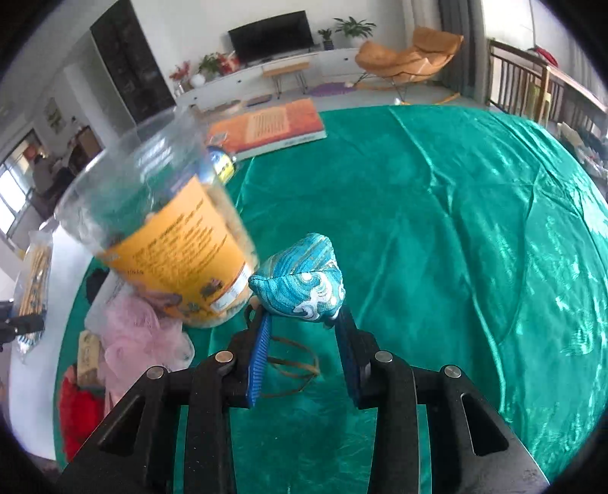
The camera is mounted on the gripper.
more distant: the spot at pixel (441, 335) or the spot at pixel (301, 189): The spot at pixel (301, 189).
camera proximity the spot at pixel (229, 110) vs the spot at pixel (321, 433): The spot at pixel (321, 433).
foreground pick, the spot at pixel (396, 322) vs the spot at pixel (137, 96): The spot at pixel (396, 322).
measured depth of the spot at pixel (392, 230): 21 centimetres.
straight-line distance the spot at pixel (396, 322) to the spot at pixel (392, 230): 9 centimetres.
